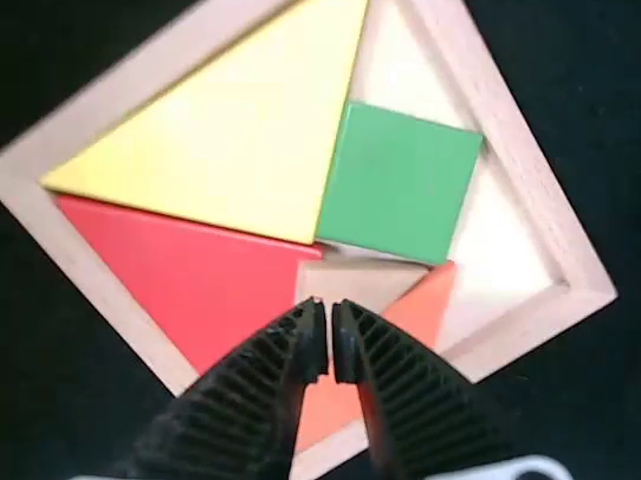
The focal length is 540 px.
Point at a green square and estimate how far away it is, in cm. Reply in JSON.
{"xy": [396, 181], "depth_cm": 14.1}
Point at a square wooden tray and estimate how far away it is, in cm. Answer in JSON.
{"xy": [531, 181], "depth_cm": 14.5}
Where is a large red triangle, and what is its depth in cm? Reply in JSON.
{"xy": [179, 280], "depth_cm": 14.5}
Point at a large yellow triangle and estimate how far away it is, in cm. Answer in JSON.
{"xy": [238, 134], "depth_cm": 13.8}
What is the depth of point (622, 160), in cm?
14.8
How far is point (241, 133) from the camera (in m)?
0.138
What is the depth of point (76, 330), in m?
0.151
